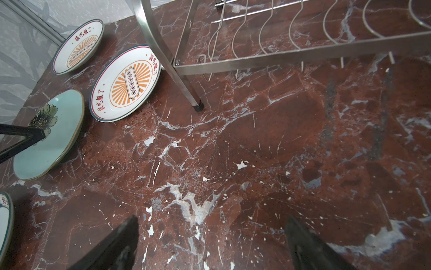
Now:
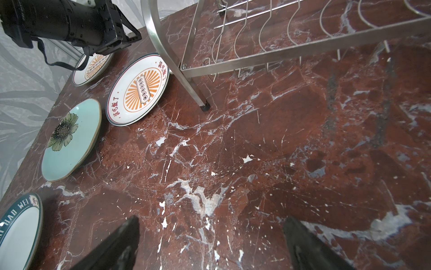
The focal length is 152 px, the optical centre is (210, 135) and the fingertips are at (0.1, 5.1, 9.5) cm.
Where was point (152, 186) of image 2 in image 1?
[139, 189]
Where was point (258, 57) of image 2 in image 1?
[258, 59]
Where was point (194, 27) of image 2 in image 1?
[190, 20]
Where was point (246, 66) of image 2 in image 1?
[245, 67]
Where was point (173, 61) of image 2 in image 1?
[165, 56]
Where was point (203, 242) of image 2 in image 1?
[191, 252]
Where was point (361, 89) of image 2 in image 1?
[359, 99]
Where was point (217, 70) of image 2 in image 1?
[213, 70]
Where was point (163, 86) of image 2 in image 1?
[154, 81]
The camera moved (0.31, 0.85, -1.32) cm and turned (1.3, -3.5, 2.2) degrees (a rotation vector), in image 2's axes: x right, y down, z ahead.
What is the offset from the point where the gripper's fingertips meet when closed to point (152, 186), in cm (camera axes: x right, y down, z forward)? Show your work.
Match in image 1: (139, 189)
Lens distortion: small
Corrected for the turn = (139, 189) rotated by (-1.3, 3.5, -2.2) degrees = (152, 194)
Disparity in y = 194 − 186 = 8 px, too small to triangulate
Estimated depth ≈ 24.5 cm
Right of the camera ≈ -9.3 cm
Down from the camera ≈ 7.5 cm
Offset = (right, down, depth) − fingertips = (-9.3, 7.5, 24.5) − (0.1, 5.1, 9.5) = (-9.4, 2.4, 15.0) cm
If I closed now, would that point be between the fingertips? no
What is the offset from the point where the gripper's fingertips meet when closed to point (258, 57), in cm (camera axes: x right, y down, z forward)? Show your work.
Match in image 1: (258, 59)
Lens distortion: small
Corrected for the turn = (258, 59) rotated by (-1.3, 3.5, -2.2) degrees = (265, 60)
Disparity in x = 265 − 258 = 7 px, too small to triangulate
Estimated depth ≈ 14.9 cm
Right of the camera ≈ 4.7 cm
Down from the camera ≈ -7.1 cm
Offset = (right, down, depth) − fingertips = (4.7, -7.1, 14.9) − (0.1, 5.1, 9.5) = (4.6, -12.2, 5.4) cm
If I closed now, would that point be between the fingertips? no
